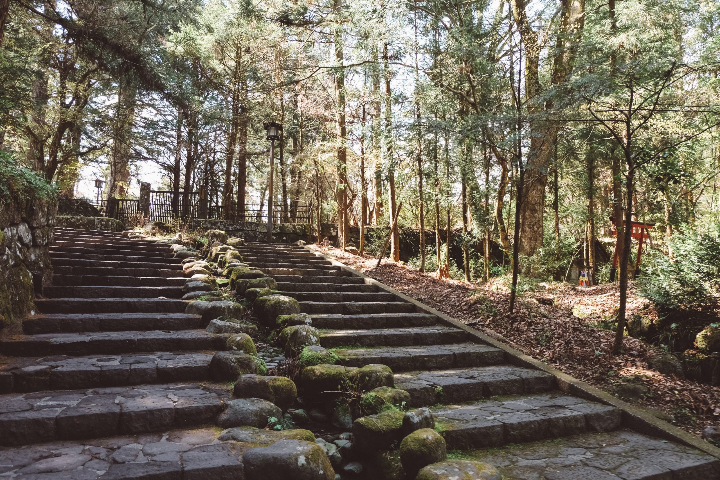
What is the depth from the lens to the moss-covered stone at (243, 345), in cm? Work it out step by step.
Edges: (226, 343), (256, 349)
Real size across the line of sight ~ 32.1 cm
Apparent size = sqrt((256 - 226)**2 + (349 - 343)**2) = 31 px
Focal length ~ 380 px
Depth = focal length * real size / apparent size = 380 * 32.1 / 31 = 393.5 cm
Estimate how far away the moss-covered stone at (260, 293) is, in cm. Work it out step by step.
Edges: (245, 297), (269, 288)
Real size across the line of sight ~ 37.6 cm
Apparent size = sqrt((269 - 245)**2 + (297 - 288)**2) = 26 px
Depth = focal length * real size / apparent size = 380 * 37.6 / 26 = 549.5 cm
